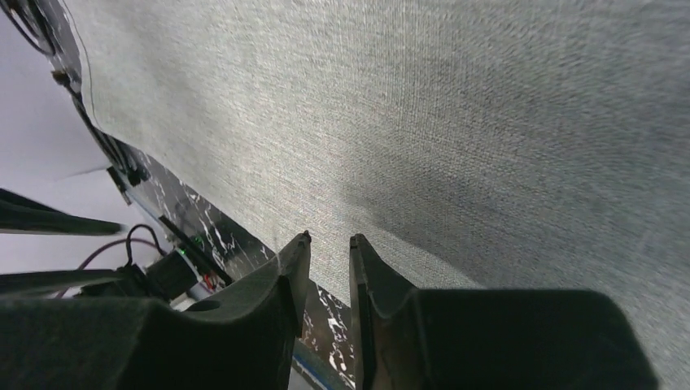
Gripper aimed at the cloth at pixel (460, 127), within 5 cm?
No.
